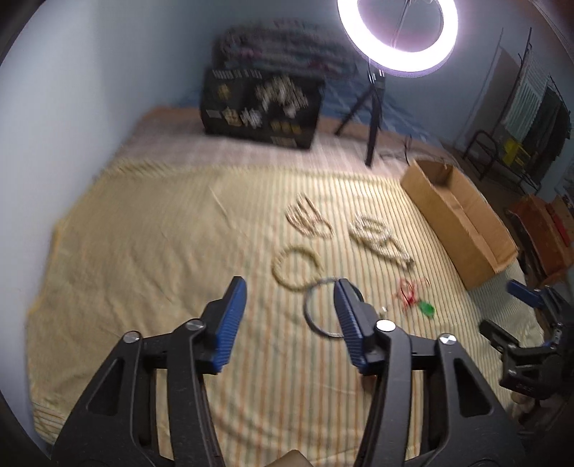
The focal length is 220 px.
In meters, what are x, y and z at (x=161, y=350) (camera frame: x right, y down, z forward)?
(-0.047, 0.046, 0.063)

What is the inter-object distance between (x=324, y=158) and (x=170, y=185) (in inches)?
11.05

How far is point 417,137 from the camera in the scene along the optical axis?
2.147ft

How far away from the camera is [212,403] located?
14.7 cm

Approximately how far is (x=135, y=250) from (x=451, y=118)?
7.772 ft

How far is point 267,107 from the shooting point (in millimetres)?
364

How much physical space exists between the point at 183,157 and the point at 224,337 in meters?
0.36

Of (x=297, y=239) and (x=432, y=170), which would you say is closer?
(x=297, y=239)

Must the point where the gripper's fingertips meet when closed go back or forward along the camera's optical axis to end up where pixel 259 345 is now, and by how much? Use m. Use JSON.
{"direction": "forward", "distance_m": 0.062}

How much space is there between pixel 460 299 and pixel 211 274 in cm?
35.0

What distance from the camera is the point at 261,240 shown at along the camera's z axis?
0.880ft

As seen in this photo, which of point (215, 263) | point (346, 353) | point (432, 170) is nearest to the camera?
point (346, 353)

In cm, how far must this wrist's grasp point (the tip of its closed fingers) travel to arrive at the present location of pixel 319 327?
11.1

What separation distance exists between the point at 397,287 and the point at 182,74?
0.86m

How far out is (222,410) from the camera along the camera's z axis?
0.14m

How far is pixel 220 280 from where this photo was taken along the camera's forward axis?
22.6 centimetres

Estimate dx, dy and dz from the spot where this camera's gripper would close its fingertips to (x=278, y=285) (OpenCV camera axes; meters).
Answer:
(-0.010, 0.029, 0.105)

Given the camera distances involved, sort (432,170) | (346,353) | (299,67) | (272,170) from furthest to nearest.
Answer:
1. (299,67)
2. (432,170)
3. (272,170)
4. (346,353)

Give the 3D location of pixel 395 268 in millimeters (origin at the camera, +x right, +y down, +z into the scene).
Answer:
(143, 56, 267)

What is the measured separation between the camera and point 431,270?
27.3cm

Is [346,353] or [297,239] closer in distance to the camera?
[346,353]

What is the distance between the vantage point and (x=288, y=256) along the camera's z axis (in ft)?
0.85

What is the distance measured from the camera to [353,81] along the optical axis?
3.571ft

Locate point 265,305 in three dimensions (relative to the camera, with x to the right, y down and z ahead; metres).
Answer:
(-0.024, 0.081, 0.219)

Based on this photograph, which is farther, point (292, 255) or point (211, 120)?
point (211, 120)

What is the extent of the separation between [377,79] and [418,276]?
1.190 ft

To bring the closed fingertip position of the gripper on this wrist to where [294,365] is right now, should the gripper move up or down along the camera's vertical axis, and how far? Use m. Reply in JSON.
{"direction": "down", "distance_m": 0.099}
